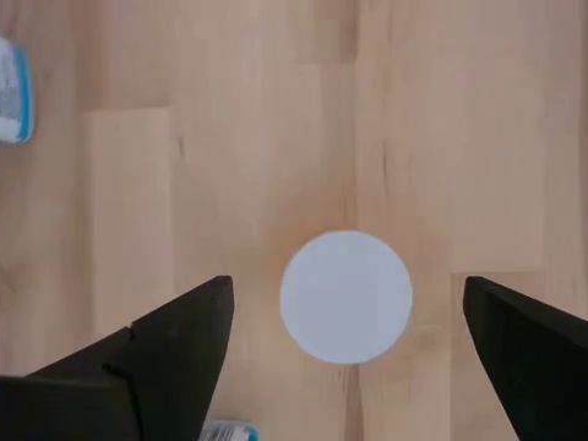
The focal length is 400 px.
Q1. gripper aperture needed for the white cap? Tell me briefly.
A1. To fit around the white cap, the fingers should spread 43 mm.

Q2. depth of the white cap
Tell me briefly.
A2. From the lens, the white cap is about 133 mm away.

